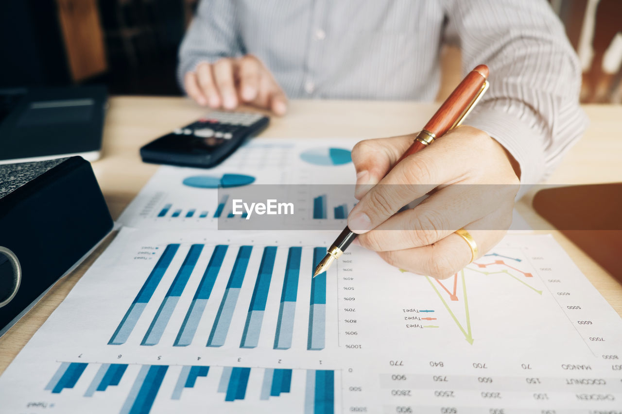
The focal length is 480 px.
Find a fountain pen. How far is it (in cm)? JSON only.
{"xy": [423, 139], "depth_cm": 26.0}
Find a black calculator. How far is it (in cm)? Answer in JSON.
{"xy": [205, 140], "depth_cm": 36.9}
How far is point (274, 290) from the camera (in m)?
0.237
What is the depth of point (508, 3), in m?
0.447
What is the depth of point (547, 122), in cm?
32.7
